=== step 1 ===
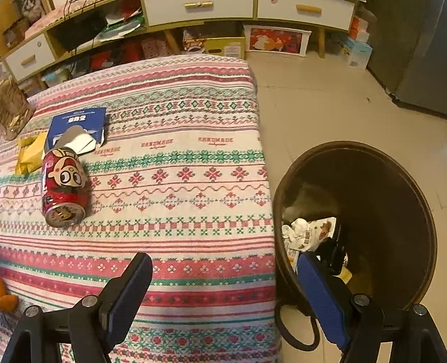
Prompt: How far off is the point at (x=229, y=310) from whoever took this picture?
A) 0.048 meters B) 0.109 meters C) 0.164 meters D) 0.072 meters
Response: C

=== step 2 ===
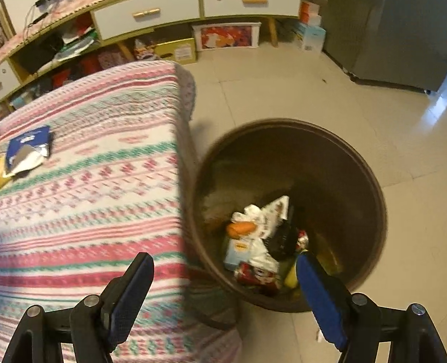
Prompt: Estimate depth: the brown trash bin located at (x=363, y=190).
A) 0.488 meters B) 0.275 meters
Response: B

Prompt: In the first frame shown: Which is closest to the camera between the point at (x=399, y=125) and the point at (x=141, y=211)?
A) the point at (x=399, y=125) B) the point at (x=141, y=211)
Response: B

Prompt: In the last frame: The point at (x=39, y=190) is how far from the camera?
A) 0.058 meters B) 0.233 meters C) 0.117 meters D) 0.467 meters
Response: B

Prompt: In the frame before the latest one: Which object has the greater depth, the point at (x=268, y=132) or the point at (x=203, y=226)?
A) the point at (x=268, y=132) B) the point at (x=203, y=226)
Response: A

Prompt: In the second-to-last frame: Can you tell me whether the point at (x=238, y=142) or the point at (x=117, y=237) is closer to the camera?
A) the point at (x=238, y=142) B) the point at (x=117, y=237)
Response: B

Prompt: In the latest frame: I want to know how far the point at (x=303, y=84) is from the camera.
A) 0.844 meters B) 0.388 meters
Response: A

